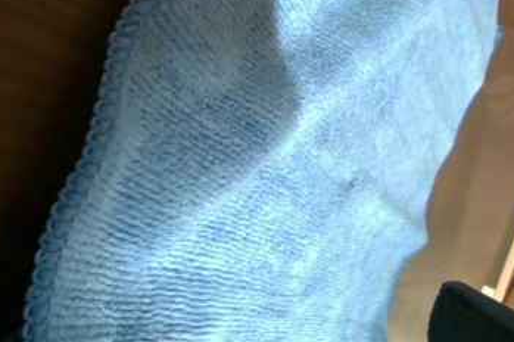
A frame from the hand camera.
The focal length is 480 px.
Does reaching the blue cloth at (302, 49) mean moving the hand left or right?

That's right.

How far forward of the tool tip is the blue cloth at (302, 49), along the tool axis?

Approx. 76 millimeters.

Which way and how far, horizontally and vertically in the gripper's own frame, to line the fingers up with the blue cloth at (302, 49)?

Move the gripper 32 millimeters right and 31 millimeters up.

